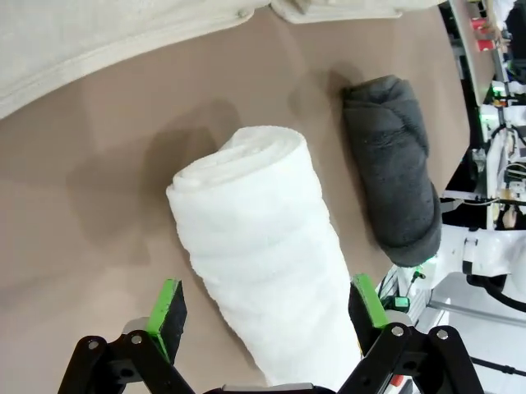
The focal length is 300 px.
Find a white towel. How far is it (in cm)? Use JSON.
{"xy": [263, 247], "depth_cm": 14.8}
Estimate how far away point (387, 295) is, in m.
0.655
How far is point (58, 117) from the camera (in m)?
0.136
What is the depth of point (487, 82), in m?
1.474
